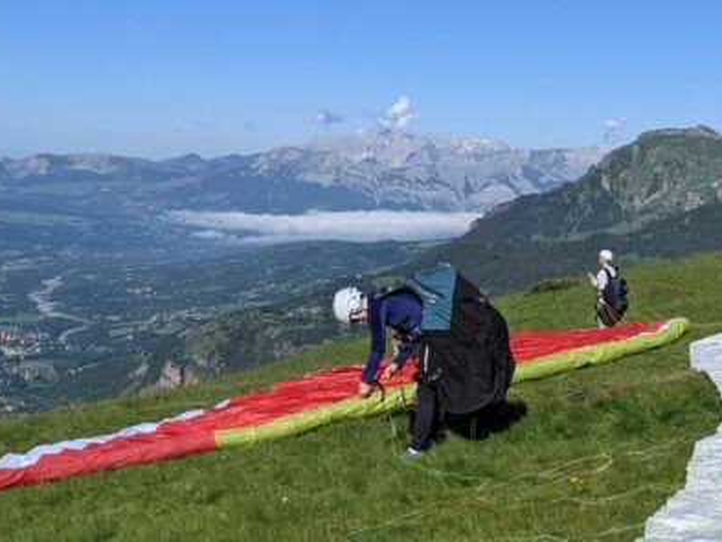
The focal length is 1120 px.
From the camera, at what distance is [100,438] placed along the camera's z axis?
20526 mm

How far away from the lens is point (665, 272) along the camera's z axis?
55.6 m

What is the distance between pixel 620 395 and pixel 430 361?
3.63 meters

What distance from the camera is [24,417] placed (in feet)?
82.6

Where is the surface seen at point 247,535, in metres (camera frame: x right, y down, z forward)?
(-1.18, 2.82, 12.39)

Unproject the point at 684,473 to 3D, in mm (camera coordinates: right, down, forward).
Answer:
(3563, 2252, 12044)

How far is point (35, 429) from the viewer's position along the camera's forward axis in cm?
2287

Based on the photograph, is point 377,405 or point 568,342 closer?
point 377,405

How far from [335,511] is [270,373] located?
25.1 metres

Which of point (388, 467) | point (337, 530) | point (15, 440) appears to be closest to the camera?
point (337, 530)

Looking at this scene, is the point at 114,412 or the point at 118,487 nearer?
the point at 118,487

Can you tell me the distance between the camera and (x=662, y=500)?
11.1 meters

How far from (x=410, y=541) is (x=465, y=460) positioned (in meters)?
3.31

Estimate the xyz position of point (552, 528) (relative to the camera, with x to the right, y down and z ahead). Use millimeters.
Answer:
(1854, 2515, 10804)

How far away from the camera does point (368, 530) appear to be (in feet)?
38.6

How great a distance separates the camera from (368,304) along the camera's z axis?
15.1 metres

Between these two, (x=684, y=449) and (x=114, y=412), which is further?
(x=114, y=412)

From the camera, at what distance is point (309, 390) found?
73.2 ft

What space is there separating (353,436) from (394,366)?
2.04 metres

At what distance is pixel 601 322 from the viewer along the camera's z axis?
29511 millimetres

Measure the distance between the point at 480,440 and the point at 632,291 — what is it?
37.2 m

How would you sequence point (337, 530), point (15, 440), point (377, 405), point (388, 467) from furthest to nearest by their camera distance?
1. point (15, 440)
2. point (377, 405)
3. point (388, 467)
4. point (337, 530)

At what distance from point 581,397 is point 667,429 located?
2.50m
